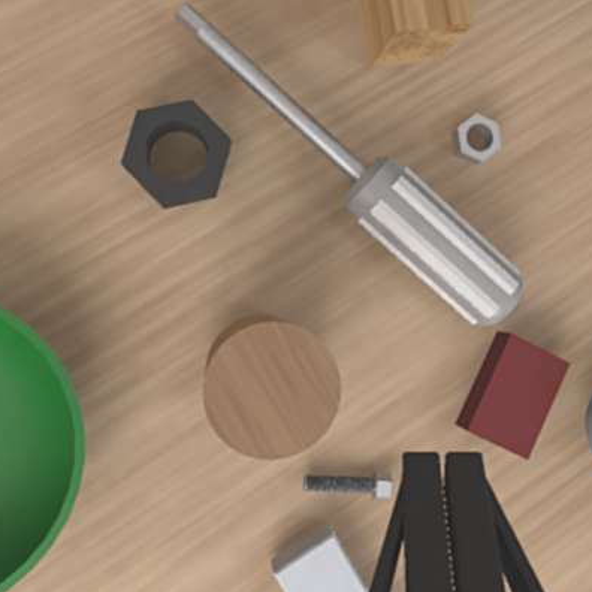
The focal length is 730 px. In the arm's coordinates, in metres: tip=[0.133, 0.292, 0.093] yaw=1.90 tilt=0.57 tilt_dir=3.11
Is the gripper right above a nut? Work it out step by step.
Nut: at (162, 126)
Going straight down, the gripper lands at: (340, 387)
Gap right in the image ~ -0.053 m
Gap up in the image ~ 0.083 m
Image right, in the arm's axes = (cos(yaw), sin(yaw)) = (cos(1.90), sin(1.90)) = (-0.323, 0.946)
Image up, in the arm's axes = (-sin(yaw), cos(yaw)) = (-0.946, -0.323)
Move = gap right * image right + gap up * image up = -0.053 * (-0.323, 0.946) + 0.083 * (-0.946, -0.323) = (-0.061, -0.077) m
New position = tip + move = (0.133, 0.292) + (-0.061, -0.077) = (0.072, 0.215) m
Length of the move = sqrt((-0.061)**2 + (-0.077)**2) = 0.098 m
Lined up (within 0.02 m)? 0.098 >= 0.02, so no
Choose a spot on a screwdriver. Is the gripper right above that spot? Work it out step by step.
Screwdriver: at (389, 201)
Going straight down, the gripper lands at: (340, 387)
Gap right in the image ~ 0.023 m
Gap up in the image ~ 0.059 m
Image right, in the arm's axes = (cos(yaw), sin(yaw)) = (cos(1.90), sin(1.90)) = (-0.323, 0.946)
Image up, in the arm's axes = (-sin(yaw), cos(yaw)) = (-0.946, -0.323)
Move = gap right * image right + gap up * image up = 0.023 * (-0.323, 0.946) + 0.059 * (-0.946, -0.323) = (-0.063, 0.003) m
New position = tip + move = (0.133, 0.292) + (-0.063, 0.003) = (0.070, 0.295) m
Length of the move = sqrt((-0.063)**2 + 0.003**2) = 0.063 m
Lined up (within 0.02 m)? 0.063 >= 0.02, so no
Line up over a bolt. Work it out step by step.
Bolt: at (352, 485)
Going straight down, the gripper lands at: (340, 387)
Gap right in the image ~ 0.013 m
Gap up in the image ~ -0.042 m
Image right, in the arm's axes = (cos(yaw), sin(yaw)) = (cos(1.90), sin(1.90)) = (-0.323, 0.946)
Image up, in the arm's axes = (-sin(yaw), cos(yaw)) = (-0.946, -0.323)
Move = gap right * image right + gap up * image up = 0.013 * (-0.323, 0.946) + (-0.042) * (-0.946, -0.323) = (0.036, 0.026) m
New position = tip + move = (0.133, 0.292) + (0.036, 0.026) = (0.169, 0.318) m
Length of the move = sqrt(0.036**2 + 0.026**2) = 0.044 m
Already lined up (within 0.02 m)? 0.044 >= 0.02, so no
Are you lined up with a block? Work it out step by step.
Block: at (513, 393)
Going straight down, the gripper lands at: (340, 387)
Gap right in the image ~ 0.071 m
Gap up in the image ~ -0.011 m
Image right, in the arm's axes = (cos(yaw), sin(yaw)) = (cos(1.90), sin(1.90)) = (-0.323, 0.946)
Image up, in the arm's axes = (-sin(yaw), cos(yaw)) = (-0.946, -0.323)
Move = gap right * image right + gap up * image up = 0.071 * (-0.323, 0.946) + (-0.011) * (-0.946, -0.323) = (-0.013, 0.071) m
New position = tip + move = (0.133, 0.292) + (-0.013, 0.071) = (0.120, 0.363) m
Length of the move = sqrt((-0.013)**2 + 0.071**2) = 0.072 m
Lined up (within 0.02 m)? 0.072 >= 0.02, so no
